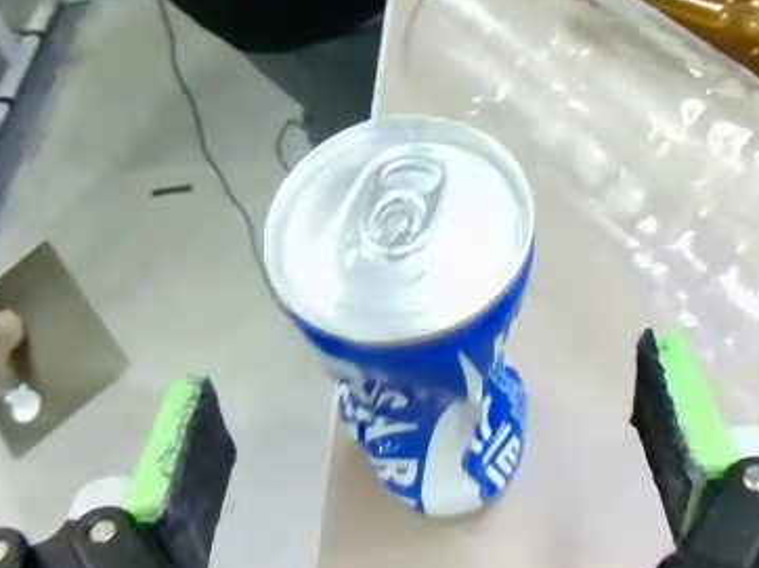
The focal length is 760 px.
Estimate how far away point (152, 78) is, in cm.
173.2
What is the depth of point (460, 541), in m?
0.22
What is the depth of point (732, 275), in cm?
20.4
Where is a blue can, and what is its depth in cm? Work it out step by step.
Position in the image: (399, 229)
Edge pixels: (286, 309), (512, 320)
Size in pixels = sqrt((512 - 286)^2 + (320 - 309)^2) = 226 px
True size: about 4.2 cm
Depth = focal length * true size / size in pixels = 760 * 4.2 / 226 = 14.1 cm
